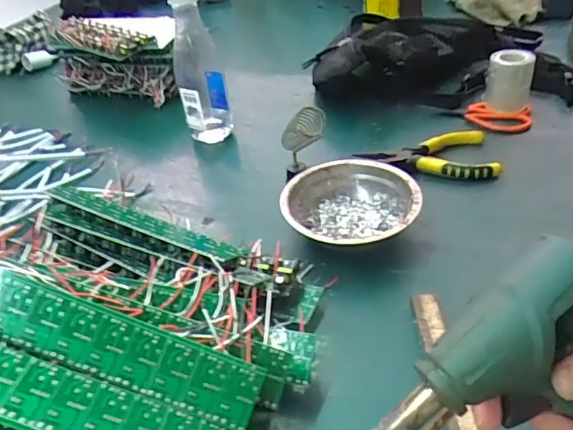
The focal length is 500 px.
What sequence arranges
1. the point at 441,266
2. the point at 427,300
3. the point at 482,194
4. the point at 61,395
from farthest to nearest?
the point at 482,194
the point at 441,266
the point at 427,300
the point at 61,395

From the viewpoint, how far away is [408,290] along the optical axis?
0.426m

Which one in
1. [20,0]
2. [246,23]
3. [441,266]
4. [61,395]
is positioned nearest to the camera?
[61,395]

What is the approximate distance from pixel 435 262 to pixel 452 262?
0.014 meters

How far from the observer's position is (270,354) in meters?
0.323

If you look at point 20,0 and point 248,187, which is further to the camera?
point 20,0

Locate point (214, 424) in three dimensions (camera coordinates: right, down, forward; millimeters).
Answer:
(-42, 124, 297)

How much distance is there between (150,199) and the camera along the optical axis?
57.4 centimetres

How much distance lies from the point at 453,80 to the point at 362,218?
28.4 centimetres

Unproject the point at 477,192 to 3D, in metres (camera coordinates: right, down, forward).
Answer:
(0.193, -0.022, 0.507)

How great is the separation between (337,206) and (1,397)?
325 millimetres

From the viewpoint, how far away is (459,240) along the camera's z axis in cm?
46.3

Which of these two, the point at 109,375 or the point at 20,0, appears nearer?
the point at 109,375

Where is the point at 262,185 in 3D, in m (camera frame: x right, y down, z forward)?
(-0.027, -0.033, 0.565)

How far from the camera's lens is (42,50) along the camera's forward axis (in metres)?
0.877

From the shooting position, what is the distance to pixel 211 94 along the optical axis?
653 mm

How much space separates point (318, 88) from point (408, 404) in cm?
50.3

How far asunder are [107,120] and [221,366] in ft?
1.929

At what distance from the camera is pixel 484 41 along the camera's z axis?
2.155 ft

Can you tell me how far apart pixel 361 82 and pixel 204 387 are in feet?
1.404

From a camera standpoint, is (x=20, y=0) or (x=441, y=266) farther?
(x=20, y=0)

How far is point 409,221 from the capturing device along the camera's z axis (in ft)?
1.429

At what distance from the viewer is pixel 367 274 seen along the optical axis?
0.443 m
